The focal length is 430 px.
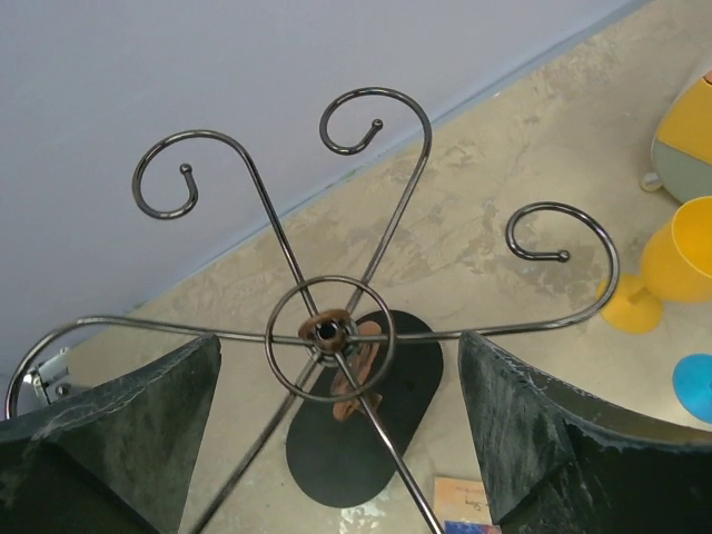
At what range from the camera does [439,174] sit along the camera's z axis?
0.599m

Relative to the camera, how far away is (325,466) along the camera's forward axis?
17.42 inches

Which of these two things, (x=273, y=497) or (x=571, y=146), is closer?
(x=273, y=497)

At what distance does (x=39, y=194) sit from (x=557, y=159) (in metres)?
0.604

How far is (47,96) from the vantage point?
327 mm

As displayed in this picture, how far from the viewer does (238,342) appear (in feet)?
1.716

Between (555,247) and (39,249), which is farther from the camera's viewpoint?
(555,247)

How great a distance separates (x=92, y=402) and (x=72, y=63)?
33.8 centimetres

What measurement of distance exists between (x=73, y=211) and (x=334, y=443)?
0.345 meters

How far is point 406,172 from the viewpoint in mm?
604

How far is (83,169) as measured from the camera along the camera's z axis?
1.270ft

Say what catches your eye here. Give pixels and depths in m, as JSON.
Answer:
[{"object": "hub", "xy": [330, 330], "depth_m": 0.178}]

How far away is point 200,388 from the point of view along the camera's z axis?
5.10 inches

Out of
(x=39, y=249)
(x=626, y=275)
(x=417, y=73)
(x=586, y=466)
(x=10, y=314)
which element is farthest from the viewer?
(x=417, y=73)

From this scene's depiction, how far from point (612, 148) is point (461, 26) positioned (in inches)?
10.57

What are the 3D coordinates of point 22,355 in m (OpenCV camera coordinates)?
(-0.405, 0.101, 0.511)

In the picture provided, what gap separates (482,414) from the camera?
4.79 inches

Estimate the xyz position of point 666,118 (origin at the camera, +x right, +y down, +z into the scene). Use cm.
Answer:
(33.0, -16.4, 46.2)
